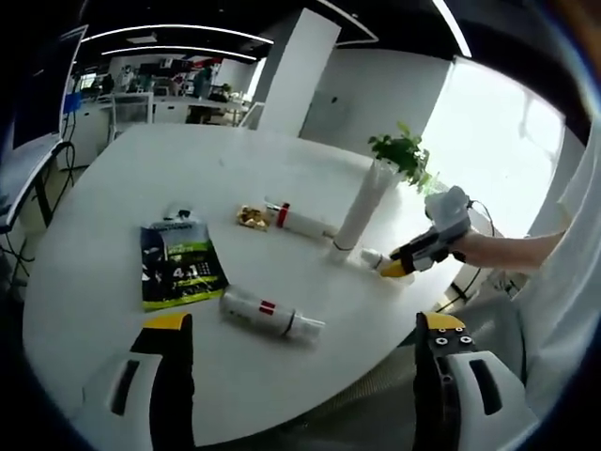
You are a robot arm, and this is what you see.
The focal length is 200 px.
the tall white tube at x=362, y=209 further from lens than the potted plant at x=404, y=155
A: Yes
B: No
B
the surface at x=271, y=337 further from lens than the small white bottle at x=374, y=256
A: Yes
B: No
B
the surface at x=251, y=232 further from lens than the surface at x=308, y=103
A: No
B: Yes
A
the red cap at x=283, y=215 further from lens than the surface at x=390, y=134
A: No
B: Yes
A
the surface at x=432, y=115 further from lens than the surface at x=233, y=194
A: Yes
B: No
A
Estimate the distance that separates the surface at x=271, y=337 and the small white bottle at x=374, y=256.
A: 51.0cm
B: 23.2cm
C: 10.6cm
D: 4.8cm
B
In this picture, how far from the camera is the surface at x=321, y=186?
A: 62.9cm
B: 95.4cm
A
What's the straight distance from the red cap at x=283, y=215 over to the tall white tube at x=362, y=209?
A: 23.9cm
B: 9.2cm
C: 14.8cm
C
